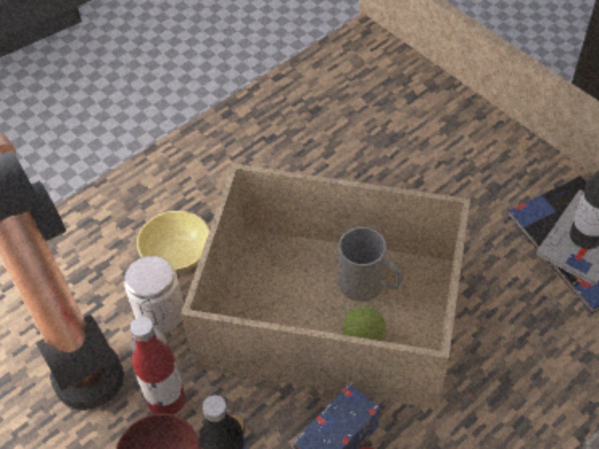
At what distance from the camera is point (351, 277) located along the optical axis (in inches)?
58.91

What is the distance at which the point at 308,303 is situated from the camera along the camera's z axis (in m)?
1.55

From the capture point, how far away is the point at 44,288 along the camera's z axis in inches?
51.28

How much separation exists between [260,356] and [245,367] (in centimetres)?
5.4

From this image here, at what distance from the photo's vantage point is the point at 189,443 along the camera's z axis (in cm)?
139.1

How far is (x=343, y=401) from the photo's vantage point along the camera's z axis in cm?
136.0

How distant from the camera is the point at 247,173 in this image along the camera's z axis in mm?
1522

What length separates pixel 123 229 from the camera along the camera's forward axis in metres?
1.66

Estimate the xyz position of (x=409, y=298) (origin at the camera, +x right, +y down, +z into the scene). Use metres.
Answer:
(0.190, 0.128, 1.549)

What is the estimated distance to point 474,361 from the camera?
147.5cm

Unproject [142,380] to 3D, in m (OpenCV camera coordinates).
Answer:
(-0.231, 0.230, 1.347)

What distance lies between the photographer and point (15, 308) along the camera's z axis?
1.57 meters

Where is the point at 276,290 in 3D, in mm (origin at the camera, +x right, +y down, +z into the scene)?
(-40, 114, 1569)
